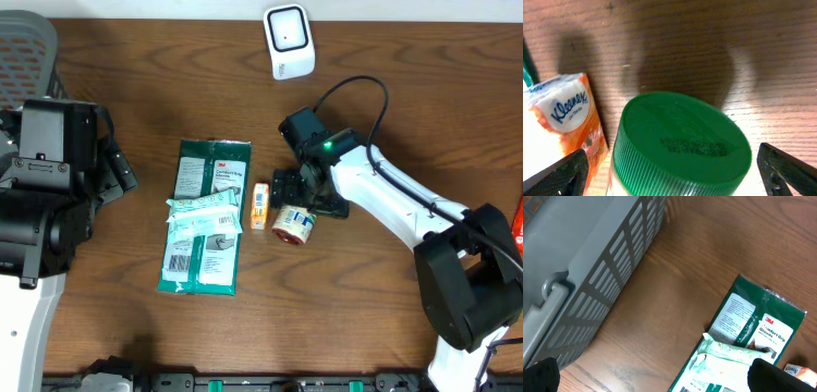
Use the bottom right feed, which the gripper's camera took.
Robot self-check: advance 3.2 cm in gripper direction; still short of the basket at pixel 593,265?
yes
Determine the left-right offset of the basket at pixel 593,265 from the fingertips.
Around 39 mm left.
